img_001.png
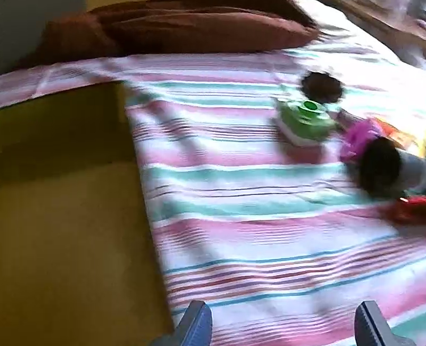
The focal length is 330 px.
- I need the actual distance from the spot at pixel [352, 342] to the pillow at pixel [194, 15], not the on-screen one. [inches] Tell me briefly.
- Roughly 20.1 inches in a straight line.
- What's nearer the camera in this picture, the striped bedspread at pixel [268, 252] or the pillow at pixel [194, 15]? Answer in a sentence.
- I'd say the striped bedspread.
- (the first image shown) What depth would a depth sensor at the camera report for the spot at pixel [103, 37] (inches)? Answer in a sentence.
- The spot at pixel [103, 37] sits about 19.2 inches away.
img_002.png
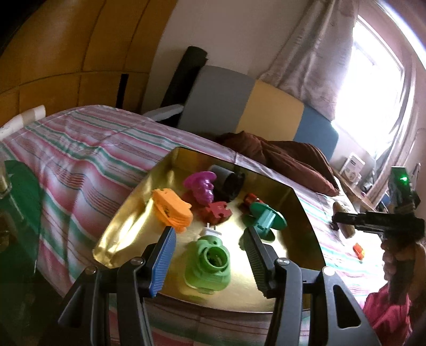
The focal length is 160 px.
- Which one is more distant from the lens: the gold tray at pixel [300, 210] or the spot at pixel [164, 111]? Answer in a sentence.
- It's the spot at pixel [164, 111].
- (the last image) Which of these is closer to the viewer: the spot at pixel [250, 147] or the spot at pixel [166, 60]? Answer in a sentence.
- The spot at pixel [250, 147] is nearer.
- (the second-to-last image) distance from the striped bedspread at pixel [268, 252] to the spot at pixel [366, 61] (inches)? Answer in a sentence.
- It comes to 22.1 inches.
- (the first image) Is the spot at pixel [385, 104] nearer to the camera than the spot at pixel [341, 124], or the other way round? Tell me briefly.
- Looks like the spot at pixel [341, 124].
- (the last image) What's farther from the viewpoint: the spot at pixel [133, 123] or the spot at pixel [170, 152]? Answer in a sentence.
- The spot at pixel [133, 123] is more distant.
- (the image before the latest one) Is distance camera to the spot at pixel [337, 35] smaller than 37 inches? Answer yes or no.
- Yes
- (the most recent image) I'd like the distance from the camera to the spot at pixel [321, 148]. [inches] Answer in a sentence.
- I'd estimate 37.6 inches.
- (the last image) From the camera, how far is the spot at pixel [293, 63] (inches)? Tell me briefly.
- 31.9 inches, roughly.
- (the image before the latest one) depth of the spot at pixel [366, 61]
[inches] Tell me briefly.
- Approximately 24.2 inches.
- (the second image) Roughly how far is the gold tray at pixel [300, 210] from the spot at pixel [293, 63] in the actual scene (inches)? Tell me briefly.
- Roughly 44.9 inches in a straight line.
